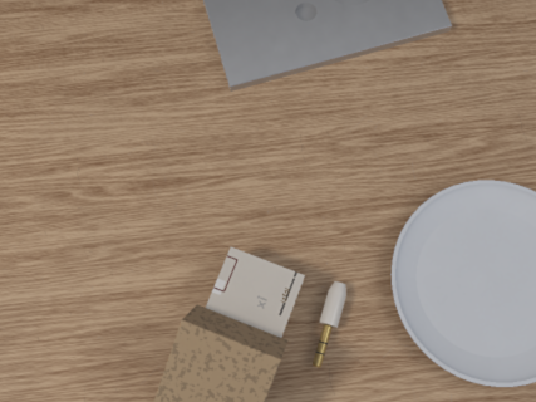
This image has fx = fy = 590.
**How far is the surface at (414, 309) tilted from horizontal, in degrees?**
Around 23 degrees

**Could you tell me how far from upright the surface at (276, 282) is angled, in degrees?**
Around 90 degrees

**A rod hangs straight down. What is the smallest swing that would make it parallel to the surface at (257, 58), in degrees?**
Around 90 degrees

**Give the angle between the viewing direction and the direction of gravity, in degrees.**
Around 15 degrees

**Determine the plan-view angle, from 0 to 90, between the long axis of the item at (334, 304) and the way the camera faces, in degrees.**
Around 22 degrees

